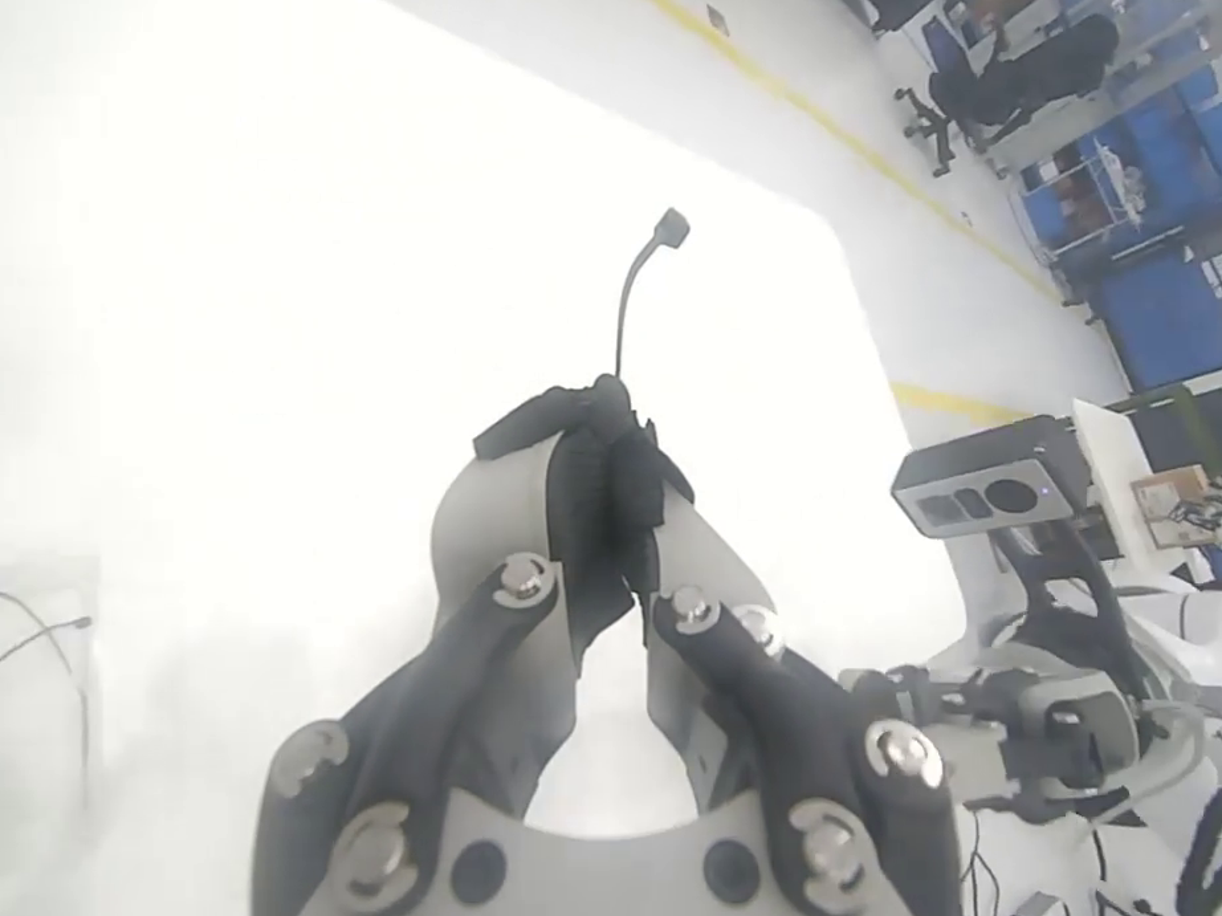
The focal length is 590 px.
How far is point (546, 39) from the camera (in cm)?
174.9
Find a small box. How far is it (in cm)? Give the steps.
Location: (1161, 492)
Edge pixels: (1168, 471), (1184, 546)
Apparent size = √((1184 − 1168)² + (546 − 471)²) = 77 px
Actual size ≈ 25.6 cm
Depth = focal length × actual size / apparent size = 590 × 25.6 / 77 = 196.2 cm
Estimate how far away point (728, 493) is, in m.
0.517
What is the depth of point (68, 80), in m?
0.285
